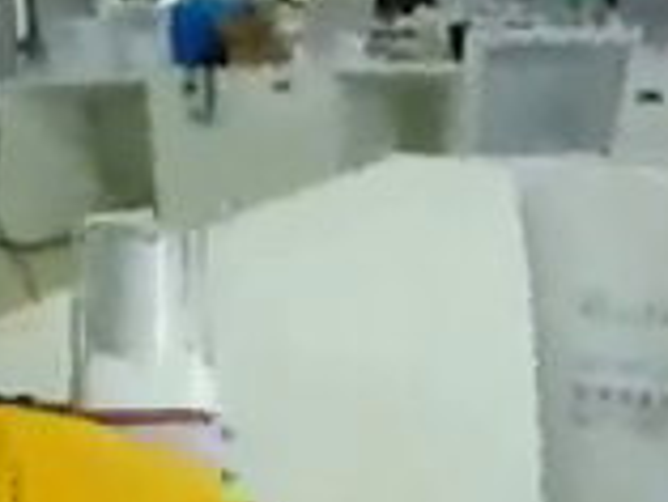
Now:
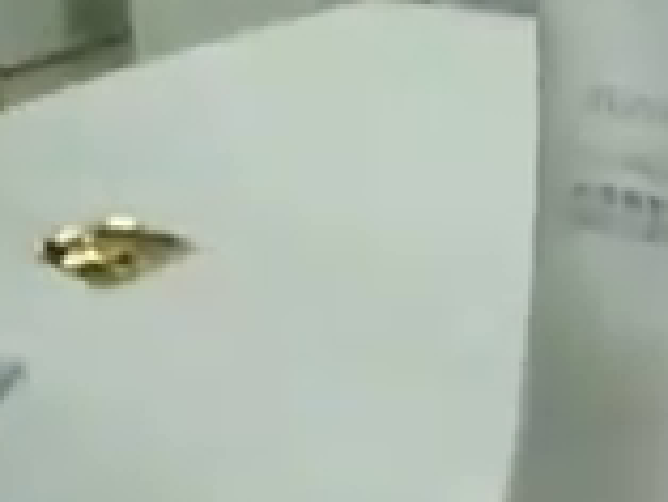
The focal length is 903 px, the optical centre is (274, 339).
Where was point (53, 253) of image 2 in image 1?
hidden
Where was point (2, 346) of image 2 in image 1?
out of view
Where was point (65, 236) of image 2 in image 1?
hidden
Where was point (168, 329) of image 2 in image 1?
out of view
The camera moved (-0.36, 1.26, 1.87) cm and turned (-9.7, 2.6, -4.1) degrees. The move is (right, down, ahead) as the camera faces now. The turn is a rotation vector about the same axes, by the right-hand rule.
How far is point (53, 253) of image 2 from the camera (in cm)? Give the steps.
Match in image 1: hidden, so can't triangulate
Depth by eye ≈ 47.2 cm
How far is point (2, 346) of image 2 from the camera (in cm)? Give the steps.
Match in image 1: out of view, so can't triangulate
Depth by eye ≈ 38.8 cm
